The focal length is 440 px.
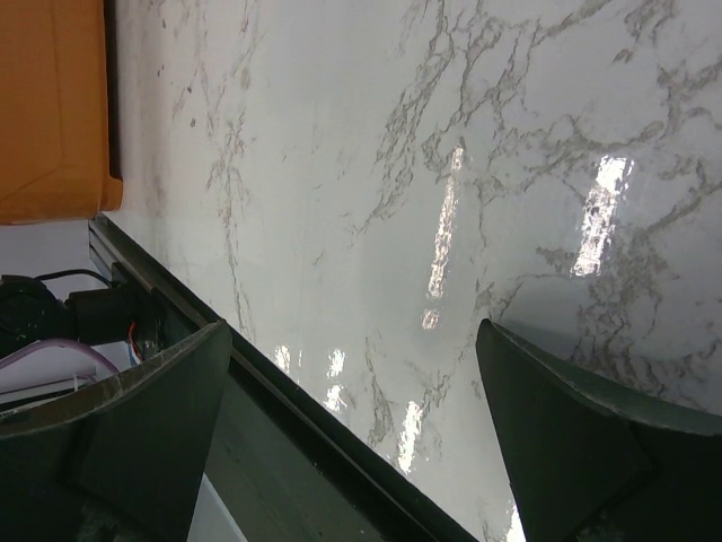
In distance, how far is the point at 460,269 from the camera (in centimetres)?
15.9

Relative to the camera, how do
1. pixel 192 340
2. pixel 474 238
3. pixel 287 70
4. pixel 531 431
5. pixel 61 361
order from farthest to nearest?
pixel 61 361 → pixel 287 70 → pixel 474 238 → pixel 192 340 → pixel 531 431

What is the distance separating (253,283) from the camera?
28.8 cm

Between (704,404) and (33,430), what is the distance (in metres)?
0.139

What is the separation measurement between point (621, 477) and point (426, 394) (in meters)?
0.110

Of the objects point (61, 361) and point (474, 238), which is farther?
point (61, 361)

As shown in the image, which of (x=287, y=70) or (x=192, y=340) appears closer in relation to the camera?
(x=192, y=340)

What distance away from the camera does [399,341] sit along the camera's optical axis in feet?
0.612

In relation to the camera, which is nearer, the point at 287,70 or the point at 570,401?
the point at 570,401

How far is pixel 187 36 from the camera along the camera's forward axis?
0.332 m

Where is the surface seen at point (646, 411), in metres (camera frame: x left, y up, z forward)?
(-0.049, -0.024, 0.075)

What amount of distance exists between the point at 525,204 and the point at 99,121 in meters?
0.514

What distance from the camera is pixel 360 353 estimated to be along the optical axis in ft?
0.682

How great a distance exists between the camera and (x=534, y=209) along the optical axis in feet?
0.443

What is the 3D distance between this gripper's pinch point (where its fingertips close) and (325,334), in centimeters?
8.2

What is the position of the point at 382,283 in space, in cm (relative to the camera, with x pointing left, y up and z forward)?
(-1.0, -0.5, 19.1)

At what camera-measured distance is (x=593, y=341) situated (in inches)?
4.92

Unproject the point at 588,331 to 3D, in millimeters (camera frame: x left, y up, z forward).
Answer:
(-66, -17, 126)

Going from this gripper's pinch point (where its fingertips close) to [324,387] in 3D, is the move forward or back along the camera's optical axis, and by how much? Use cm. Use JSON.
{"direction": "forward", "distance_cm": 8.6}

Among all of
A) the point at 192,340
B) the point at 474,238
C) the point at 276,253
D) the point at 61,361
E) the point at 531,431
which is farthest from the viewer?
the point at 61,361

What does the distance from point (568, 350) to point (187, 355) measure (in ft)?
0.355

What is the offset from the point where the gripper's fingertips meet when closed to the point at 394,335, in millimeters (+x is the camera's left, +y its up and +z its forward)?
(-17, -7, 40)

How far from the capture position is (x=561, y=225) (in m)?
0.129

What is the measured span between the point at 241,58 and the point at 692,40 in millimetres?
238

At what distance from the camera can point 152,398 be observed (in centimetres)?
9.4

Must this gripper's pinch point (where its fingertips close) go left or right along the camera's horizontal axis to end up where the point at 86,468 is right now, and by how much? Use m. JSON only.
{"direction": "left", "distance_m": 0.043}

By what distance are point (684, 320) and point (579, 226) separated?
0.035 metres
